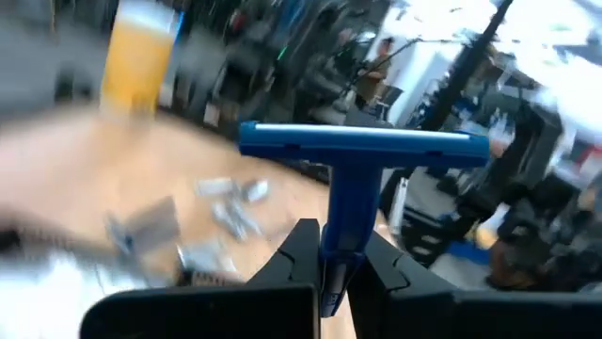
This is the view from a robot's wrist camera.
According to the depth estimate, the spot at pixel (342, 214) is 3 in from the camera.
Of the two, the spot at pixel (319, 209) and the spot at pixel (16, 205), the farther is the spot at pixel (319, 209).
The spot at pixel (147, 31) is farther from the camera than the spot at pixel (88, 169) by 5 in.
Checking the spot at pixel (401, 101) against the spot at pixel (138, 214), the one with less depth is the spot at pixel (138, 214).
